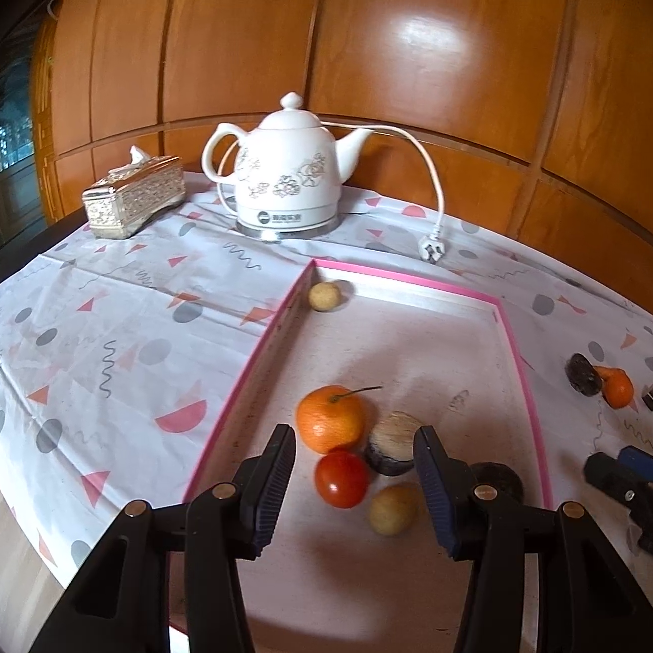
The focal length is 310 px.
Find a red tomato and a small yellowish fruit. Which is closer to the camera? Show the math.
Red tomato: at (340, 474), depth ≈ 14.2 cm
Small yellowish fruit: at (323, 296), depth ≈ 25.9 cm
Depths: 14.2 < 25.9
Answer: red tomato
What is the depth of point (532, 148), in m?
0.335
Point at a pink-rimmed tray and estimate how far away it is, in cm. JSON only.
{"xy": [329, 585], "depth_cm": 12.0}
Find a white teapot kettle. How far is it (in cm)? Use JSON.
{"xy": [293, 169], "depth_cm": 31.5}
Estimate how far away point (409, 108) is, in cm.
35.8
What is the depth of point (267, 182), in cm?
32.2
